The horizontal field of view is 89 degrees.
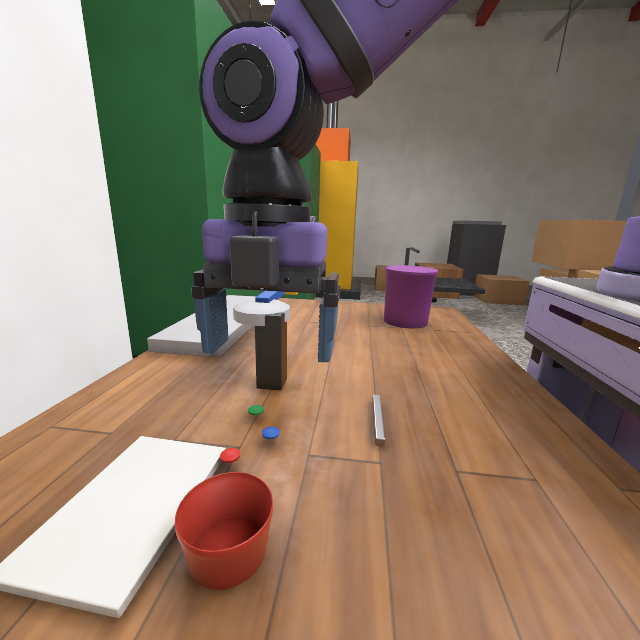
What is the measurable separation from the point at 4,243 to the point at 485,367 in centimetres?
118.7

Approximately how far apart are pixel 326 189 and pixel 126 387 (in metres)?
4.334

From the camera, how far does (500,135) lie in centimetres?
575.4

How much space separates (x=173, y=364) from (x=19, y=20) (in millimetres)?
918

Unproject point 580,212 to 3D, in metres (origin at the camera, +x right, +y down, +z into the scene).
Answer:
(4.744, -1.958, 5.938)

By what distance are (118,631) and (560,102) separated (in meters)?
7.806

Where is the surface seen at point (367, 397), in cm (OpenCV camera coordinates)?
(9.0, 14.6, 61.4)

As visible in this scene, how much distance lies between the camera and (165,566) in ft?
1.002

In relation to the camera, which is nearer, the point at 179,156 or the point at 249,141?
the point at 249,141

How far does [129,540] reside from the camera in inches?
12.46

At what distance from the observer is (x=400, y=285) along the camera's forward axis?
1.001m

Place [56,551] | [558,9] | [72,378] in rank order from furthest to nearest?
[558,9] > [72,378] > [56,551]

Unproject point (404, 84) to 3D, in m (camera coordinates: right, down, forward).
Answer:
(1.481, -4.127, 5.715)

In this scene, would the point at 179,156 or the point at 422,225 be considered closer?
the point at 179,156

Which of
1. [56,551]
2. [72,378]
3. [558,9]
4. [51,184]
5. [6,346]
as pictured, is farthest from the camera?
[558,9]

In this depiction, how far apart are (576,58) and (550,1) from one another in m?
0.956

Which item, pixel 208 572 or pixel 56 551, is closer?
pixel 208 572

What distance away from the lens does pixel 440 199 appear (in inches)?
242.49

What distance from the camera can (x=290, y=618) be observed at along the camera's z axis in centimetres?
26.9

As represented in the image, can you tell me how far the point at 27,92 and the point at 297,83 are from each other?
1.030 m

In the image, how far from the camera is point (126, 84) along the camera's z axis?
5.849 feet

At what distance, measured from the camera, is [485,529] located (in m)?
0.353

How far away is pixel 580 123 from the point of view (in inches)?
219.06
